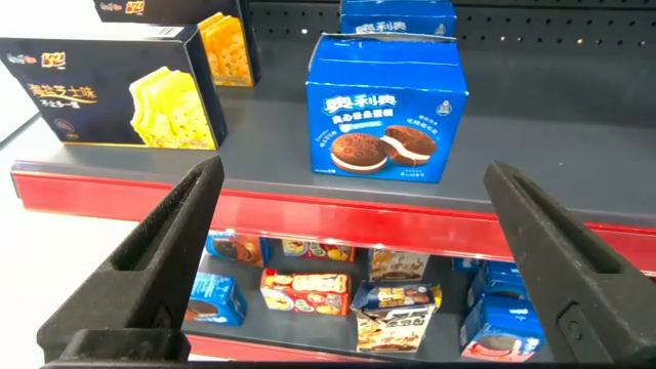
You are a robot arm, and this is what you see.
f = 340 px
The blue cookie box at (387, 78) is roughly 10.2 centimetres across.
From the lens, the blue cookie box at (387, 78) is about 21.8 centimetres away.
